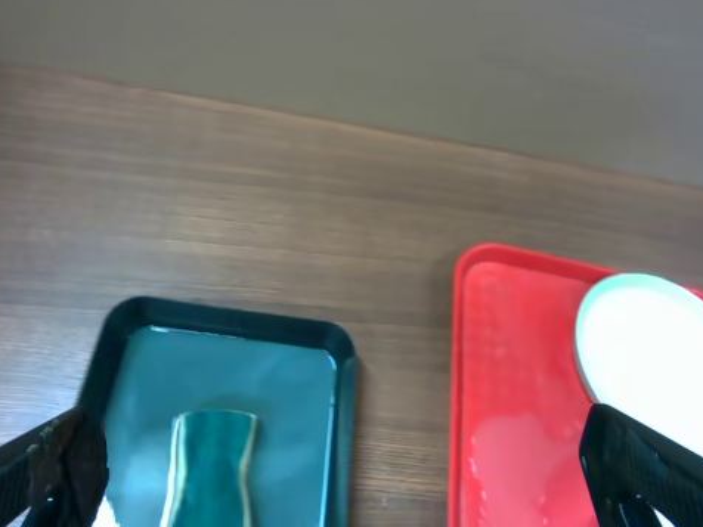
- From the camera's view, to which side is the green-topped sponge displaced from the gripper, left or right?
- left
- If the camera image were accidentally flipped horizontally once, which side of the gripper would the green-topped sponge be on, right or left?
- right
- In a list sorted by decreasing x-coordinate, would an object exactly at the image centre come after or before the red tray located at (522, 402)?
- after
